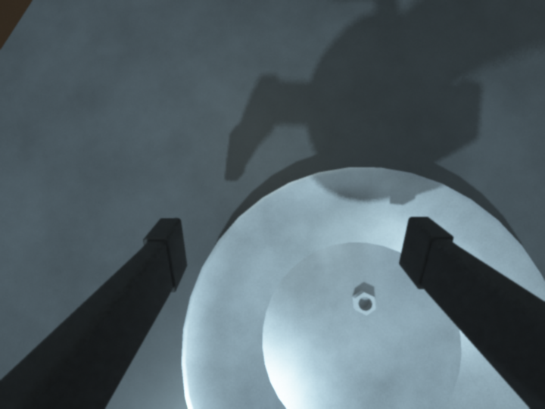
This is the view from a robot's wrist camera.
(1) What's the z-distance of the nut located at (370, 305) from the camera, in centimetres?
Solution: Looks like 18.1 centimetres.
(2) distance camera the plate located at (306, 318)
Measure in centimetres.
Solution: 18.5 centimetres from the camera.
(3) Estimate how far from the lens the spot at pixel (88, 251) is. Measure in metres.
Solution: Around 0.202 metres.
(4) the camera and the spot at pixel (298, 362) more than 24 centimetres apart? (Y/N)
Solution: N
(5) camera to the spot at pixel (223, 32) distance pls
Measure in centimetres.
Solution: Looks like 21.7 centimetres.
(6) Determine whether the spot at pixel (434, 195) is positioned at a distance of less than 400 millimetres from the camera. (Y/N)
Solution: Y
